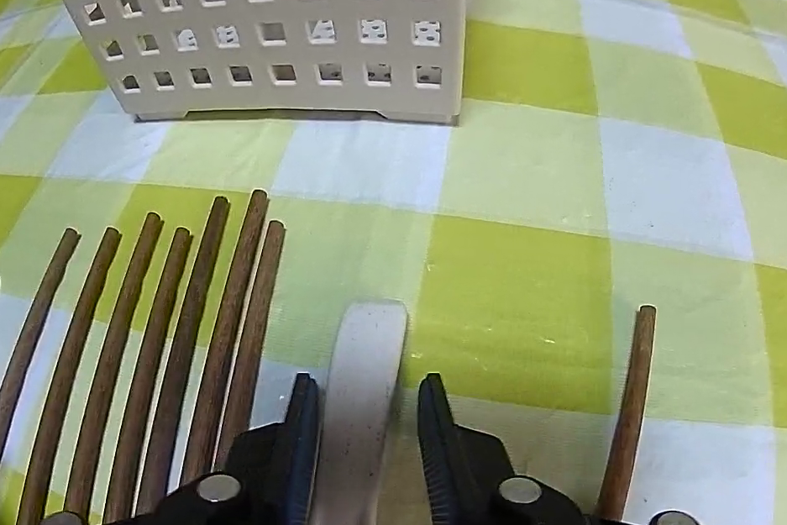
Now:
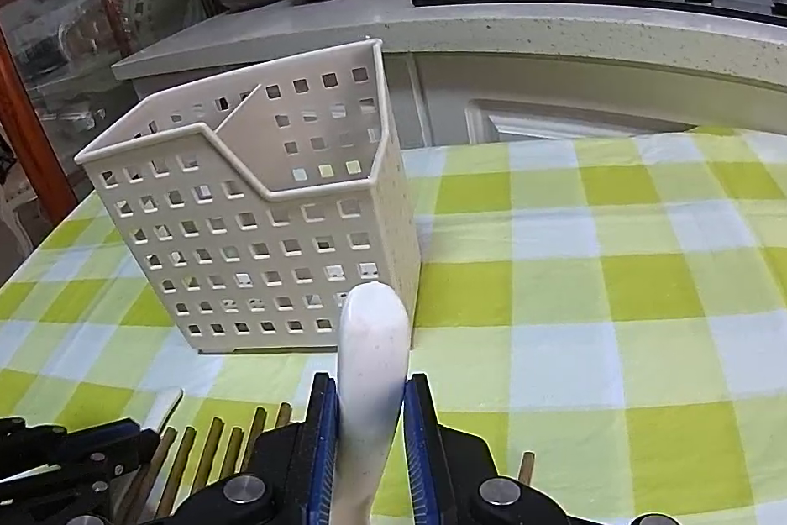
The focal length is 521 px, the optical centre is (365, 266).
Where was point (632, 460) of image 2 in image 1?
[766, 339]
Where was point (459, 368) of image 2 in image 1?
[525, 164]
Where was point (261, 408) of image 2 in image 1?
[222, 198]
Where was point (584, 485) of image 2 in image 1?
[712, 367]
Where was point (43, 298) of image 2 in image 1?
out of view
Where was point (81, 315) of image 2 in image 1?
out of view
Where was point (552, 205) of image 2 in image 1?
out of view
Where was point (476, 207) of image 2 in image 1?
out of view
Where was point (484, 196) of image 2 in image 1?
out of view
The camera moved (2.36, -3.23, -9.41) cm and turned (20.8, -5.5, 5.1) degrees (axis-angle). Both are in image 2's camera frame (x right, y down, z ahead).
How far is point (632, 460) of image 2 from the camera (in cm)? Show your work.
Same point in image 1: (766, 339)
Lens distortion: too large to triangulate
Estimated depth ≈ 19.3 cm
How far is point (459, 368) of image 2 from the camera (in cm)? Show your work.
Same point in image 1: (525, 164)
Lens distortion: too large to triangulate
Estimated depth ≈ 26.1 cm
